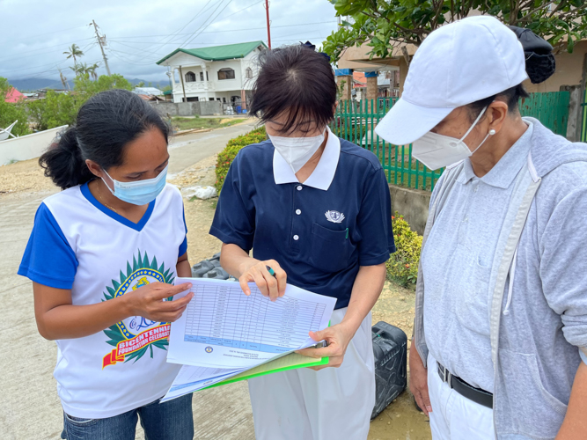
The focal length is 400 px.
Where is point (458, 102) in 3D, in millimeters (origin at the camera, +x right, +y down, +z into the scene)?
(408, -290, 983)

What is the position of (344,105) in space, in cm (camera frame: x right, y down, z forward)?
(69, -154, 536)

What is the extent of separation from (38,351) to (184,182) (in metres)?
6.26

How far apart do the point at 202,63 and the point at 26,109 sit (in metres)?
20.2

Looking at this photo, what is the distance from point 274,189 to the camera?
146 centimetres

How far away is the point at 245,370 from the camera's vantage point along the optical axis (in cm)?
120

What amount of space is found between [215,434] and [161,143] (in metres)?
1.79

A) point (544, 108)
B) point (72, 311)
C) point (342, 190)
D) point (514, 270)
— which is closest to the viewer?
point (514, 270)

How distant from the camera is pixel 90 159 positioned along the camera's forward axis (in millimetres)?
1272

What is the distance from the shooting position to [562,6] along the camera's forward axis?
304 centimetres

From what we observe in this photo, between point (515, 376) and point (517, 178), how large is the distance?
514mm

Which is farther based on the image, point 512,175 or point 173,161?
point 173,161

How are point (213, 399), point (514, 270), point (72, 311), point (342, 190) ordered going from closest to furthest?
point (514, 270) → point (72, 311) → point (342, 190) → point (213, 399)

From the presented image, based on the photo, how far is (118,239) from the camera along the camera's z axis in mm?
1298

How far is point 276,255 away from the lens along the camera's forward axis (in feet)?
4.97

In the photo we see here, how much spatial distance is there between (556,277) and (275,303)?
75cm

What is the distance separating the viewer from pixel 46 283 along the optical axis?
1153 millimetres

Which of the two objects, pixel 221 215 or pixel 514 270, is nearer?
pixel 514 270

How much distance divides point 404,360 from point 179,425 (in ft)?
4.51

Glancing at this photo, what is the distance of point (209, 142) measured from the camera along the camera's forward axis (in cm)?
1623

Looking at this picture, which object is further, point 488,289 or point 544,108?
point 544,108

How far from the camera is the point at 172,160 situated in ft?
40.4

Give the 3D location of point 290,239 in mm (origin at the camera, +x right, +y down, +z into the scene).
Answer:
(-10, 72, 1458)
